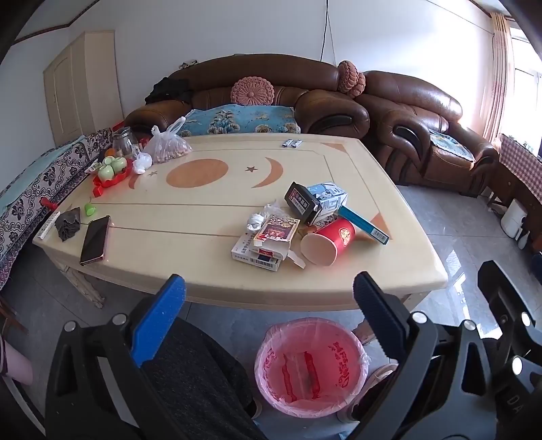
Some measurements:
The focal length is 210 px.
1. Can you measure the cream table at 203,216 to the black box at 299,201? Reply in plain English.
0.221 m or so.
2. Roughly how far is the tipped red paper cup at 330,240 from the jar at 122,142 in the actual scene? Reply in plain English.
I get 0.913 m.
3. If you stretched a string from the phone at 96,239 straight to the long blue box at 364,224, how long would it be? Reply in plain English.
Roughly 0.605 m in a straight line.
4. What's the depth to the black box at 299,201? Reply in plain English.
Estimated at 0.443 m.
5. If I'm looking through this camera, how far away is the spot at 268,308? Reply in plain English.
I'd estimate 0.347 m.
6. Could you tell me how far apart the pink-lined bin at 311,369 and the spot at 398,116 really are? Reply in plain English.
roughly 1.514 m
